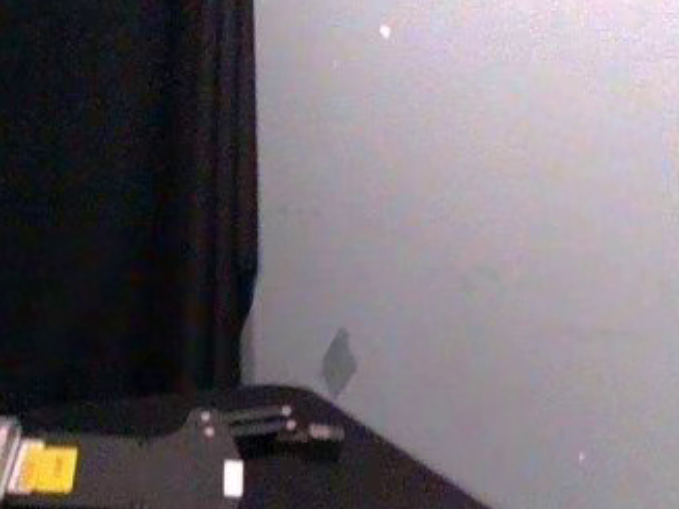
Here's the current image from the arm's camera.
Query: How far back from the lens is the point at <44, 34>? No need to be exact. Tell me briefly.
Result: Depth: 0.92 m.
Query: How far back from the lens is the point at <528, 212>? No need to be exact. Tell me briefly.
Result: Depth: 0.60 m.
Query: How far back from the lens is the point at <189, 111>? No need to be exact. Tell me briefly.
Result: Depth: 0.98 m.
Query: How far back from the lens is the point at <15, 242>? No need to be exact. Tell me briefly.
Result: Depth: 0.94 m.
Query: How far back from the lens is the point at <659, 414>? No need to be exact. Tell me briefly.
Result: Depth: 0.50 m.
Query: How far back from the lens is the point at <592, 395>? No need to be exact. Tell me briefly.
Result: Depth: 0.55 m.
